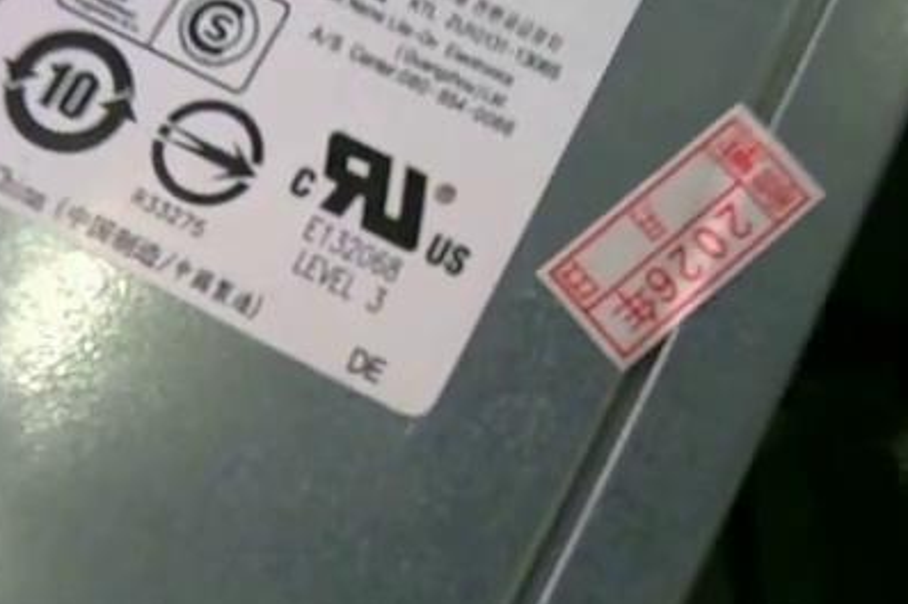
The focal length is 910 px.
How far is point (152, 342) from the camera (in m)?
0.05
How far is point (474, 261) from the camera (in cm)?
4.8
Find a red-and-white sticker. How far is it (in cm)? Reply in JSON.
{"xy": [657, 257], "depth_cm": 4.8}
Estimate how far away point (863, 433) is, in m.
0.20
